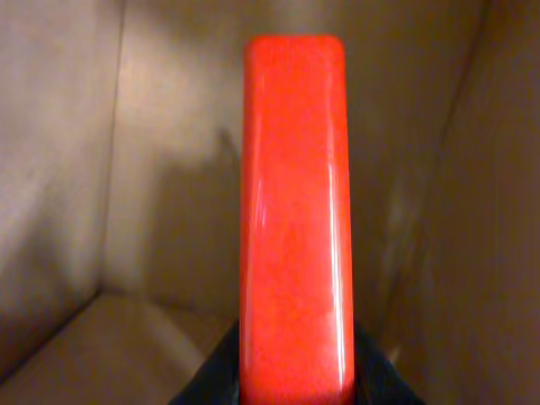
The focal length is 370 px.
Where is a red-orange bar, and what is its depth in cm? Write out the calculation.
Pixel: (296, 273)
Endpoints: (242, 219), (349, 219)
Size in the image = 349 − 242 = 107 px
True size ≈ 2.0 cm
Distance from the camera = focal length × true size ÷ size in the image = 370 × 2.0 ÷ 107 = 6.9 cm
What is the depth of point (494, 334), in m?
0.087
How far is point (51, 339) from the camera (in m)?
0.133
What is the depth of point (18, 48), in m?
0.091
